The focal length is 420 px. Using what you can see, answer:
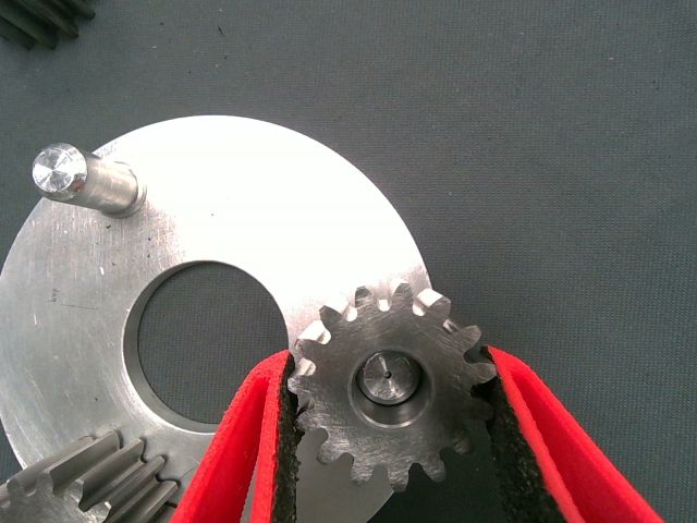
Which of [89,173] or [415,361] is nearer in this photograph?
[415,361]

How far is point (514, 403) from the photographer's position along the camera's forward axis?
73mm

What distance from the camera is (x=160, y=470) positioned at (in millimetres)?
122

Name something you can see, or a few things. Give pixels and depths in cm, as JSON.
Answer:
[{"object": "carrier pin", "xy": [388, 377], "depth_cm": 8.5}]

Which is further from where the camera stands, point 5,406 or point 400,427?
point 5,406

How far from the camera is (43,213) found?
0.13 m

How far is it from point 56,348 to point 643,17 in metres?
0.20

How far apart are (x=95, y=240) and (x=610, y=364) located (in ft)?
0.52

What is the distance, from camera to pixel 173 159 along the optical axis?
4.92 inches

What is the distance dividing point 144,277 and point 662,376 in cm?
15.6

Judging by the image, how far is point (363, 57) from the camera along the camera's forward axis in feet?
0.42

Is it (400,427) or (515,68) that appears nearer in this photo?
(400,427)

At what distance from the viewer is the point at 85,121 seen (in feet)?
0.44

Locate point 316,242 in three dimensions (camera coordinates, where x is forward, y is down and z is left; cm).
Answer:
(12.1, -0.8, 1.0)

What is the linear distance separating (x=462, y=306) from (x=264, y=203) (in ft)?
0.21

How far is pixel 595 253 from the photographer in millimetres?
122

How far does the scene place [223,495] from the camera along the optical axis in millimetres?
65

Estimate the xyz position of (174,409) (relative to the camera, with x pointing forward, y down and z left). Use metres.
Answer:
(0.129, 0.043, 0.054)
